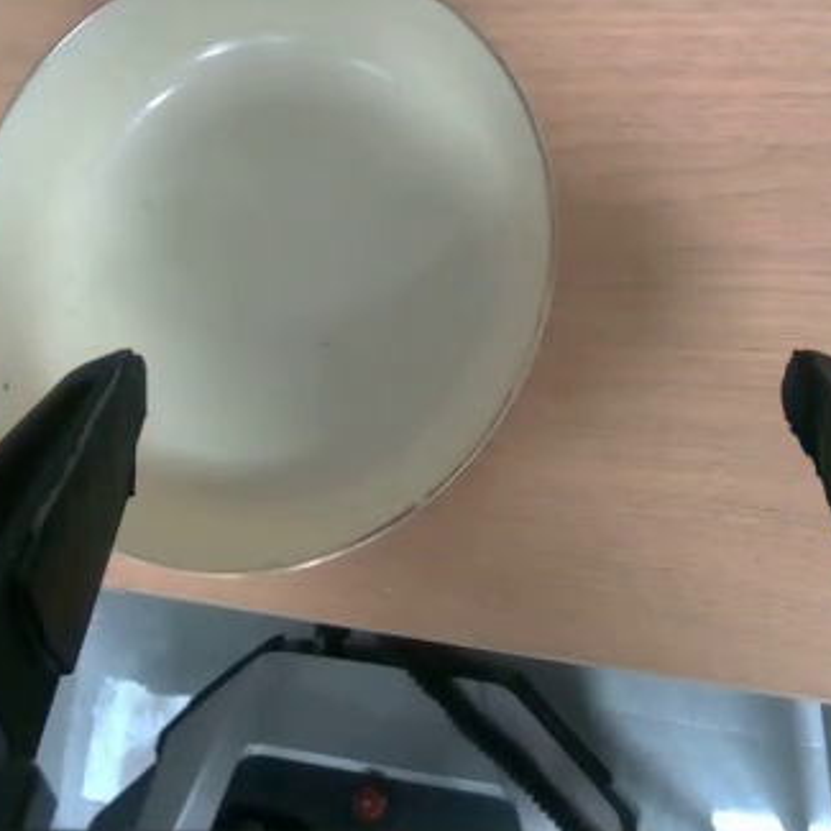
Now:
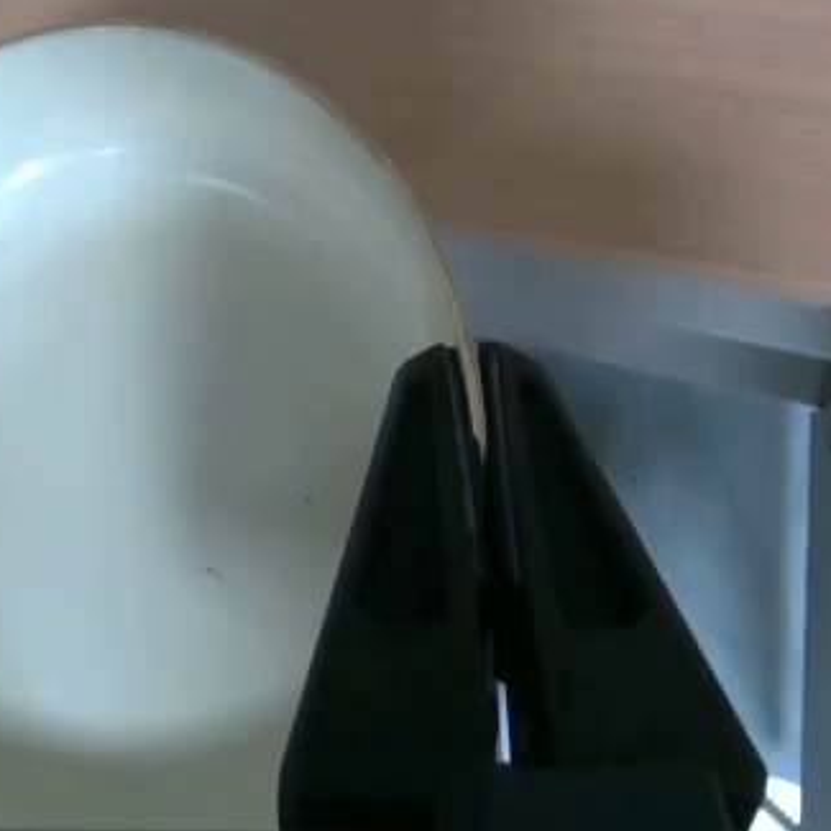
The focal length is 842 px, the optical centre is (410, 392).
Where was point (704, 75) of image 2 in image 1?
[741, 472]
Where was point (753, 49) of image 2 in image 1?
[787, 443]
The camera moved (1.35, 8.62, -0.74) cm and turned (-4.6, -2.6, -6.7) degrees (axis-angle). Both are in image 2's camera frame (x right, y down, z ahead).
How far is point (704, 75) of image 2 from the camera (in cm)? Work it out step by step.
Same point in image 1: (741, 472)
Lens distortion: small
With the camera's turn undone = (741, 472) rotated by (4.6, 2.6, 6.7) degrees = (776, 446)
Shift in y = 446 - 75 = 371 px
Pixels from centre = 446 - 392 = 54 px
Depth = (focal length * move down - pixels from centre * move ahead) / shift = (842 * 8.62 - 54 * (-0.74)) / 371 = (7258.04 - (-39.96)) / 371 = 7298 / 371 = 19.7 cm
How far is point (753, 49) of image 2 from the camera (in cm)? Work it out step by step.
Same point in image 1: (787, 443)
Lens distortion: small
With the camera's turn undone = (787, 443) rotated by (4.6, 2.6, 6.7) degrees = (827, 423)
Shift in y = 423 - 49 = 374 px
Pixels from centre = 423 - 392 = 31 px
Depth = (focal length * move down - pixels from centre * move ahead) / shift = (842 * 8.62 - 31 * (-0.74)) / 374 = (7258.04 - (-22.94)) / 374 = 7280.98 / 374 = 19.5 cm
